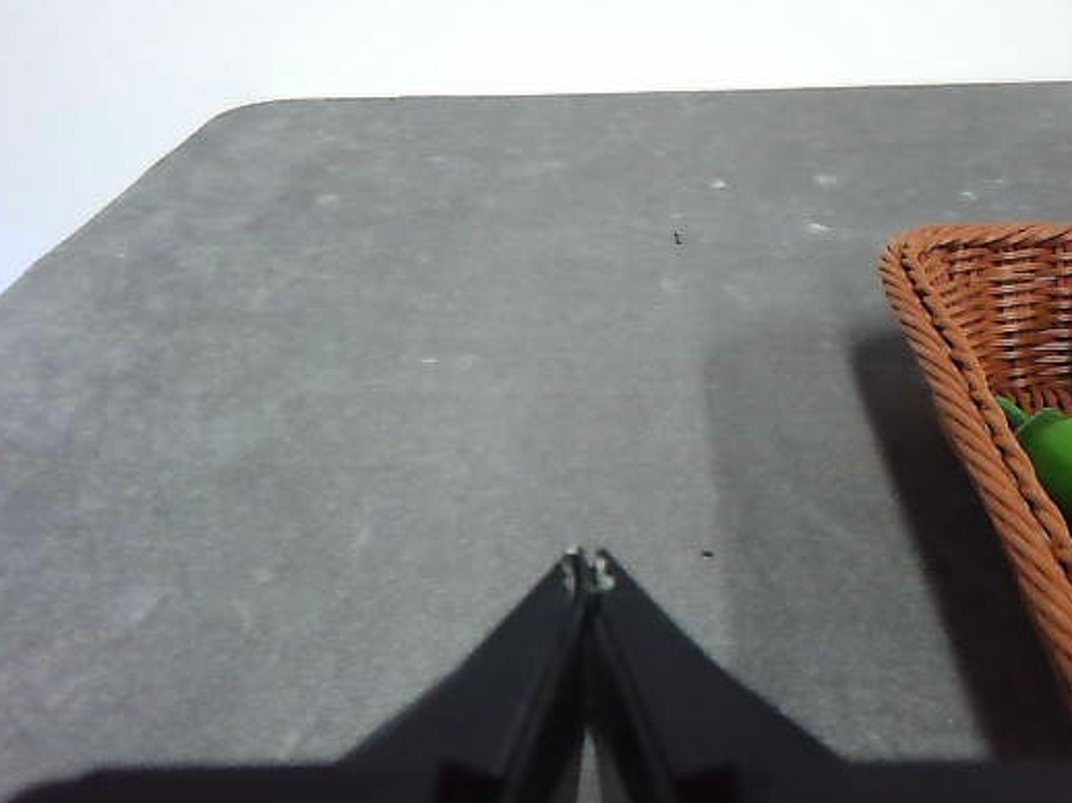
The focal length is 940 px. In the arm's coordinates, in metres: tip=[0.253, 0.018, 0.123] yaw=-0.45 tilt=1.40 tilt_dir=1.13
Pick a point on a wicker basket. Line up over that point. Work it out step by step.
Wicker basket: at (996, 303)
Going straight down, the gripper lands: below the image
Gap right in the image ≈ 0.153 m
Gap up in the image ≈ 0.224 m
Image right, in the arm's axes = (cos(yaw), sin(yaw)) = (cos(-0.45), sin(-0.45)) = (0.900, -0.435)
Image up, in the arm's axes = (-sin(yaw), cos(yaw)) = (0.435, 0.900)
Move = gap right × image right + gap up × image up = 0.153 × (0.900, -0.435) + 0.224 × (0.435, 0.900) = (0.235, 0.135) m
New position = tip + move = (0.253, 0.018) + (0.235, 0.135) = (0.488, 0.153) m
Distance to move = √(0.235² + 0.135²) = 0.271 m
Lined up to begin with (within 0.02 m)? 0.271 ≥ 0.02, so no
